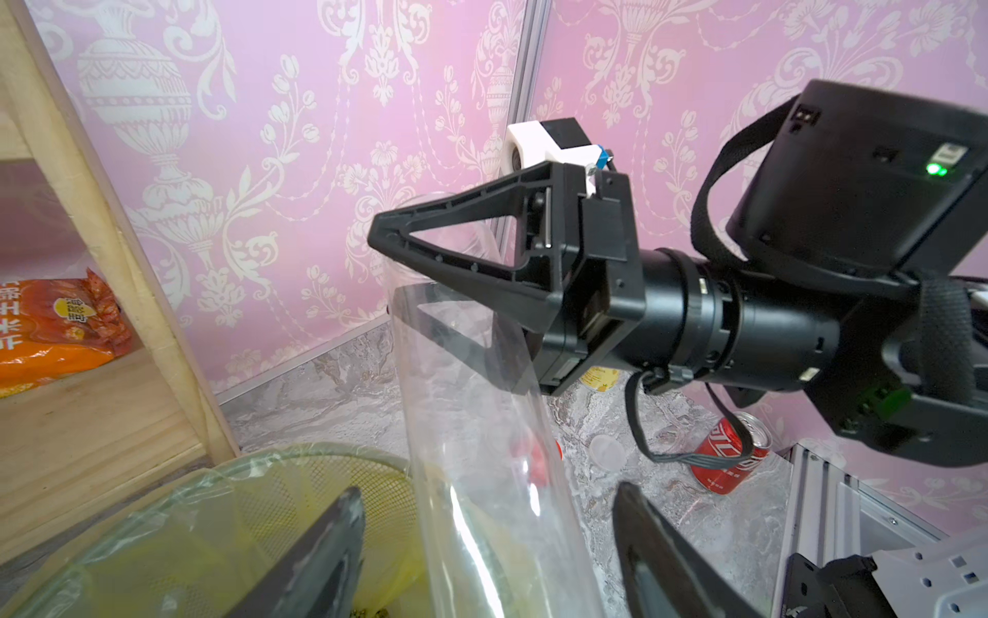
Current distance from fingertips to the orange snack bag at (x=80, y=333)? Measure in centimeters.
39.7 cm
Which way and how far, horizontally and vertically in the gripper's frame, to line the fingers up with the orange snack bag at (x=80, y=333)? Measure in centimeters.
34.4 cm left; 6.4 cm down
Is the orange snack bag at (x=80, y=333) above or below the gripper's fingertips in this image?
above
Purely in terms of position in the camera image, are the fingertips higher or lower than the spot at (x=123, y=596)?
higher
